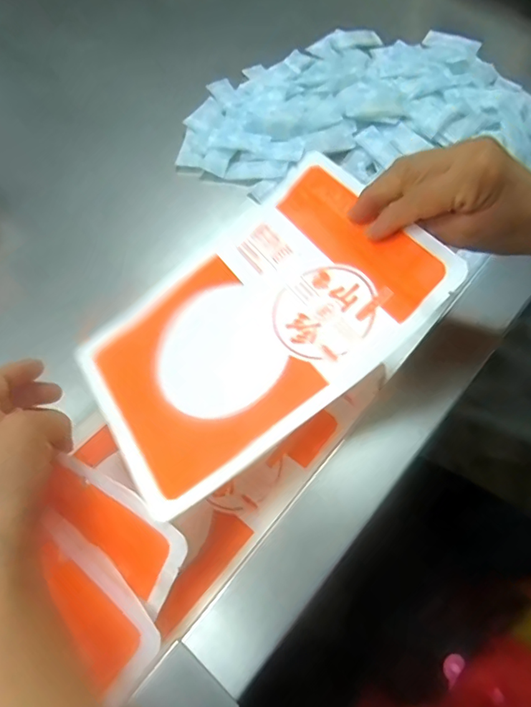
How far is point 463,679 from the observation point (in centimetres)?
23.6

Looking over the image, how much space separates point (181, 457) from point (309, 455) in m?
0.10

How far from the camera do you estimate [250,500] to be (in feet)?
1.21

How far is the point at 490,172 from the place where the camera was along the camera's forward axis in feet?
0.90

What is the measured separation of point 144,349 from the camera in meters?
0.36

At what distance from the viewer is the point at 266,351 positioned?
1.113 feet

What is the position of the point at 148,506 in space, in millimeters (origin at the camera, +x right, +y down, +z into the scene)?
(-73, 95, 310)

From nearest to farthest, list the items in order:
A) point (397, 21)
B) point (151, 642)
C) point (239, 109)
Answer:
1. point (151, 642)
2. point (239, 109)
3. point (397, 21)

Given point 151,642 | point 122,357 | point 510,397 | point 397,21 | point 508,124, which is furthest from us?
point 510,397

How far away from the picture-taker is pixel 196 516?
14.34 inches

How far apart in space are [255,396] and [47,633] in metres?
0.17

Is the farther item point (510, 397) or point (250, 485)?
point (510, 397)

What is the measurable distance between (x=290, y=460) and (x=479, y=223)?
0.685 ft

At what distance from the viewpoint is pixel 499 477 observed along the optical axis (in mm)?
986

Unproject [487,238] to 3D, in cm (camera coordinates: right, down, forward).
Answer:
(13.3, -7.0, 29.9)

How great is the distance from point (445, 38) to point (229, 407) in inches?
22.55

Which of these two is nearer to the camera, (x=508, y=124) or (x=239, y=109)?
(x=508, y=124)

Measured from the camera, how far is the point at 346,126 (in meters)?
0.54

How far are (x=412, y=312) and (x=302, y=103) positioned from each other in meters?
0.35

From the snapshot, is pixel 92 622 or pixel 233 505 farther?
pixel 233 505

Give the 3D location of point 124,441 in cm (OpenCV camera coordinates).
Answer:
(-9.6, 6.0, 34.1)

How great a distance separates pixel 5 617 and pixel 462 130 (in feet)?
1.85

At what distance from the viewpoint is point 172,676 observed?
0.27m
